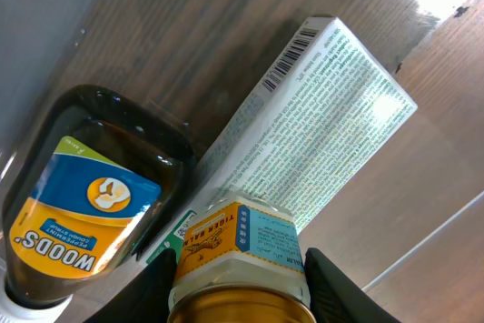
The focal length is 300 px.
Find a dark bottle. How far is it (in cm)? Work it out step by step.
Pixel: (99, 186)
Edges: (19, 173), (142, 239)
Size in pixels = sqrt((142 - 19)^2 + (239 - 173)^2) = 140 px
Actual size ≈ 4.9 cm
Depth = focal length * actual size / size in pixels = 300 * 4.9 / 140 = 10.5 cm
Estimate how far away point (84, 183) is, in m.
0.097
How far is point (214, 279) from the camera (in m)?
0.072
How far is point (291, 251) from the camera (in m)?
0.087
